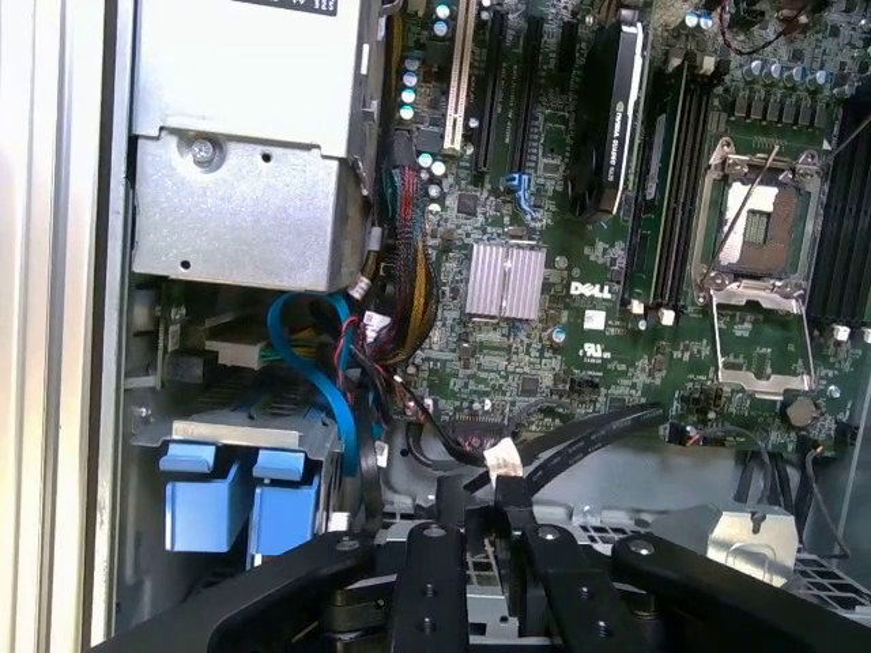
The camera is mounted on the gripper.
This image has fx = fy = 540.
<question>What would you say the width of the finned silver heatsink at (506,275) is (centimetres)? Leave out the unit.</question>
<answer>4.3</answer>
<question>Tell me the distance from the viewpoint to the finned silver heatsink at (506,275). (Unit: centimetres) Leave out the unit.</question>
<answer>31.6</answer>
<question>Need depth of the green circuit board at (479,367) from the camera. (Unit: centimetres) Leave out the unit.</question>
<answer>33.0</answer>
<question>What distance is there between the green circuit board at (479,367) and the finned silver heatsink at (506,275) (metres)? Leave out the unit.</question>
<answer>0.059</answer>
